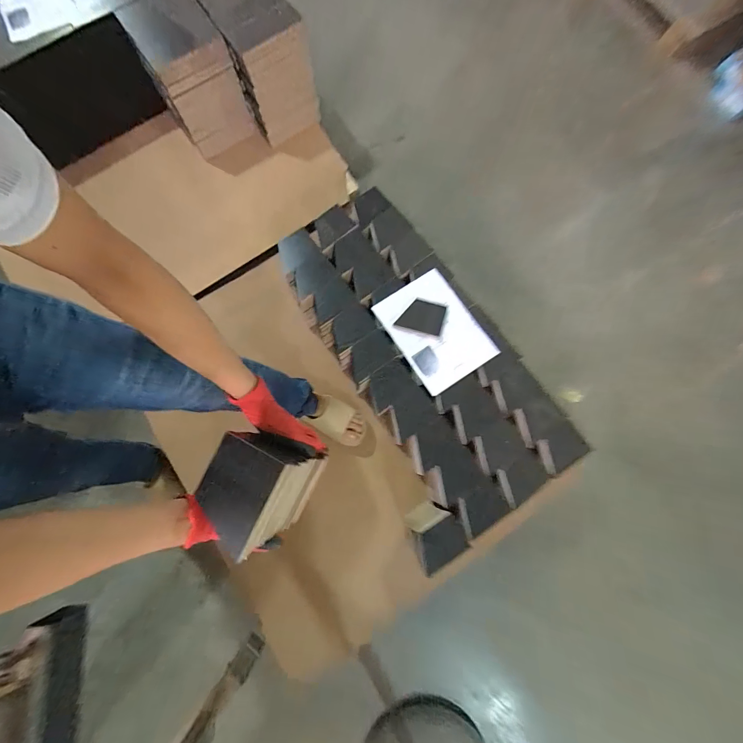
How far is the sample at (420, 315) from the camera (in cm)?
93.8
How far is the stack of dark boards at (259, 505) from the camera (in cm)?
49.3
